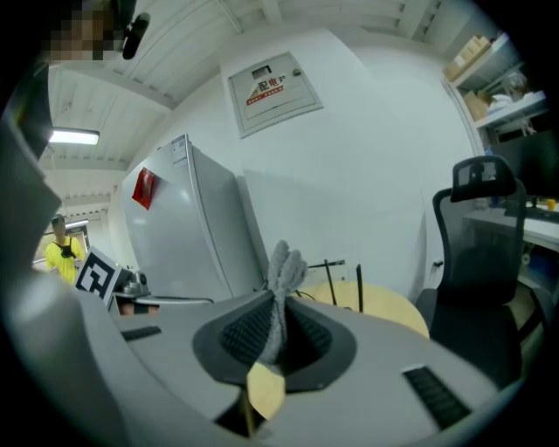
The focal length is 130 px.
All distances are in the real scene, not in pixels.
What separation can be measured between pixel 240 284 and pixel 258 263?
14.94 inches

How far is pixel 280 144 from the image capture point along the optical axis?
63.5 cm

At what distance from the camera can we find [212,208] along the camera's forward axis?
536 mm

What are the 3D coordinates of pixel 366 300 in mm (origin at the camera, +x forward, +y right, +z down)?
(407, 336, 303)

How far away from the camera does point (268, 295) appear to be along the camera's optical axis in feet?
0.311

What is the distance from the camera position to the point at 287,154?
63.5 cm

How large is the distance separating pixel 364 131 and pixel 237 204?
871 mm

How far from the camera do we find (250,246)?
902mm

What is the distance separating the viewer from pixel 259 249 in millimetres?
965

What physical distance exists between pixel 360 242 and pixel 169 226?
0.872 m

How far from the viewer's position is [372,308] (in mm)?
360

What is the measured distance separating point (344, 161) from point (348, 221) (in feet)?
0.983

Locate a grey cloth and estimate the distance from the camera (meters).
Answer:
[281, 284], 0.100 meters

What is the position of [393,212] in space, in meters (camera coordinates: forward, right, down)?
(0.546, 0.584, -0.048)

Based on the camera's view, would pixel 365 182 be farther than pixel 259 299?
Yes

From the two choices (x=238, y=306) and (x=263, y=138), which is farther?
(x=263, y=138)

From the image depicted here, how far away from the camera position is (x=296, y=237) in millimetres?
681

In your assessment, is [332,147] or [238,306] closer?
[238,306]
